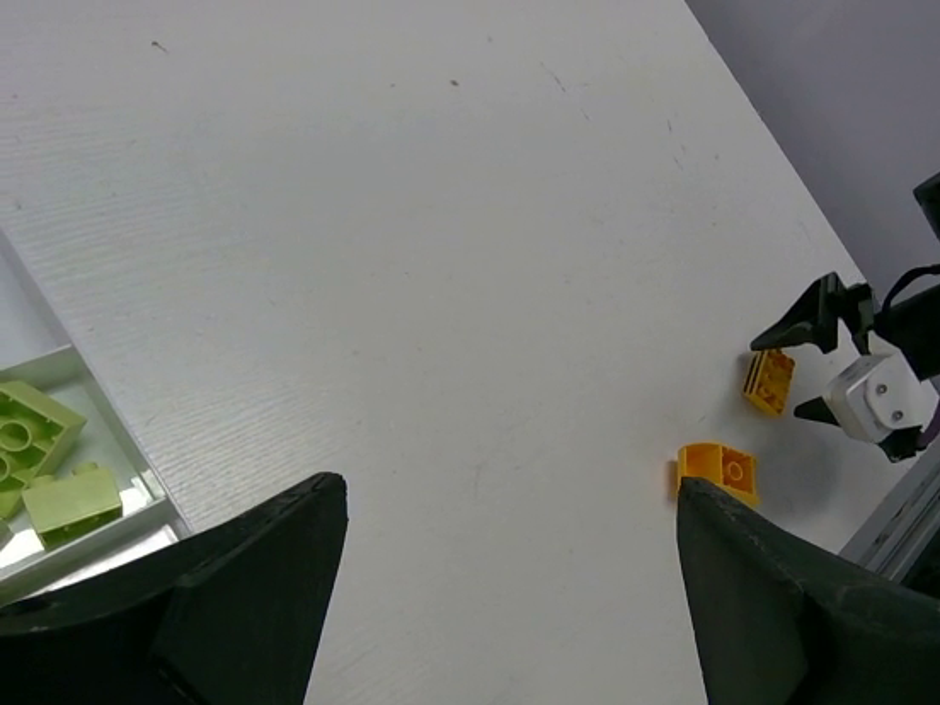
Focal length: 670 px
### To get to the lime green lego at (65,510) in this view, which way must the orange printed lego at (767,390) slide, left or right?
left

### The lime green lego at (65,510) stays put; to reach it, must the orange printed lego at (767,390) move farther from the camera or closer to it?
closer

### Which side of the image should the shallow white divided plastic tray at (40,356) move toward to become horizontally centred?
right

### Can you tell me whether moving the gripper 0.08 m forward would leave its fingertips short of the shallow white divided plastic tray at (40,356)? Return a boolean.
True

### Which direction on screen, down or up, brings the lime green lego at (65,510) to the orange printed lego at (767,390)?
up

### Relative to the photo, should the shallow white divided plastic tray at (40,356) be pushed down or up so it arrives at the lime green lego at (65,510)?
down

